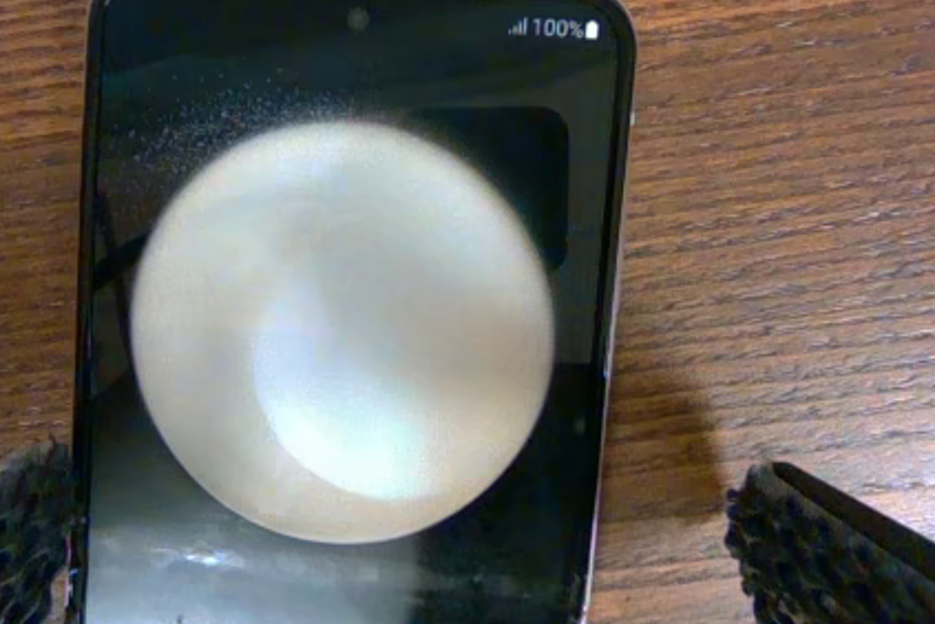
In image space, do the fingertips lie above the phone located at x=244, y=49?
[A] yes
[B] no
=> B
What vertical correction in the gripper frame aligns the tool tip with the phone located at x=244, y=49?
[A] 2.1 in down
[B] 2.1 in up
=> B
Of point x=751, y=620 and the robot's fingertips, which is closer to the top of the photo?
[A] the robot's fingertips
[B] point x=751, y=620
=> A
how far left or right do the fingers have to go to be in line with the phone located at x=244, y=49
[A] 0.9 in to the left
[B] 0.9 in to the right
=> A
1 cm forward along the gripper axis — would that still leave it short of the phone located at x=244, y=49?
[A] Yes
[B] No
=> A
